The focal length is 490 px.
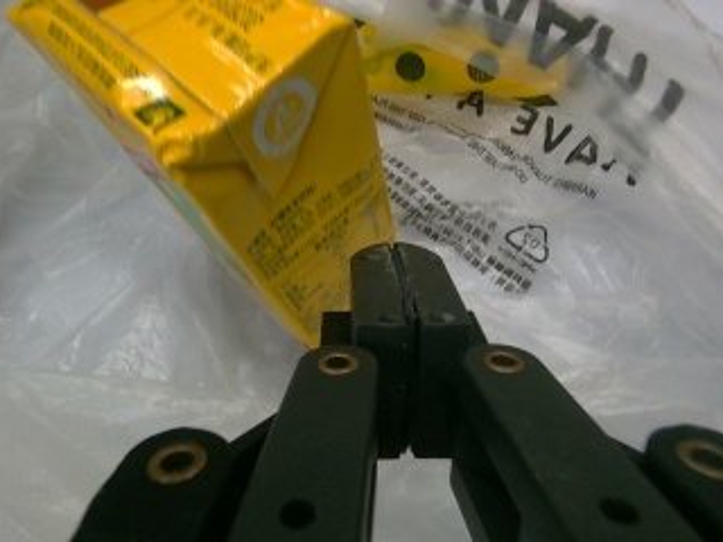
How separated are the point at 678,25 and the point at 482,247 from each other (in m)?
0.140

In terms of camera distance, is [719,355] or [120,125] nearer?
[120,125]

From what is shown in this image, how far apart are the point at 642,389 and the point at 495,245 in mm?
64

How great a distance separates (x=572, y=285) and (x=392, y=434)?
4.22 inches

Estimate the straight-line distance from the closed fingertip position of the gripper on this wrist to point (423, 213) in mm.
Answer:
76

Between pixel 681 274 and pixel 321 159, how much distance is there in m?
0.129

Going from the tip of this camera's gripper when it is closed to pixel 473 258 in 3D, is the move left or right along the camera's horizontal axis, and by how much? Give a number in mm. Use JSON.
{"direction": "right", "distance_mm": 31}

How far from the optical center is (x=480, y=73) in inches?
7.72

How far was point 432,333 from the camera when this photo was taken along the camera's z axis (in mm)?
78

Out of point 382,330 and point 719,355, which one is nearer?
point 382,330

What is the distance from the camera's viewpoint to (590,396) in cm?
14.5

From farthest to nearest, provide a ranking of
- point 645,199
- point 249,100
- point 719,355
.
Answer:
point 645,199
point 719,355
point 249,100

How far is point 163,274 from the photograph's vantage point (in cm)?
19.1

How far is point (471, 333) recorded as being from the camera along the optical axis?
0.080 m

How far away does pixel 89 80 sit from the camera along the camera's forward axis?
0.084 meters

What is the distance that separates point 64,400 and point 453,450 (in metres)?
0.156

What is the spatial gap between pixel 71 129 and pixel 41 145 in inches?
0.64

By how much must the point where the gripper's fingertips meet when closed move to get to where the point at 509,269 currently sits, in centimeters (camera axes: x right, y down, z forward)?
(4.2, -0.7, 5.8)

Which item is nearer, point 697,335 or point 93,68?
point 93,68

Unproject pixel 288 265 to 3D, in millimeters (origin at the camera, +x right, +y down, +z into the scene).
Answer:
(-17, -1, 115)

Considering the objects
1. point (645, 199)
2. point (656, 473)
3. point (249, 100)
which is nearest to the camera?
point (656, 473)

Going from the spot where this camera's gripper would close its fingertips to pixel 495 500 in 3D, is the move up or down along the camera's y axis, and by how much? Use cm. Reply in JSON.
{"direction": "down", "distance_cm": 2.4}

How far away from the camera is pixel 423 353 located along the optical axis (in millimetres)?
78

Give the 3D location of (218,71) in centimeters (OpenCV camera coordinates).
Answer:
(-2.3, -3.2, 7.9)

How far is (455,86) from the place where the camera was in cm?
20.1

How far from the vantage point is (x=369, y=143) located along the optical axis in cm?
10.8

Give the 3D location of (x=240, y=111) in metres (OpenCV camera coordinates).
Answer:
(-0.019, -0.025, 0.077)
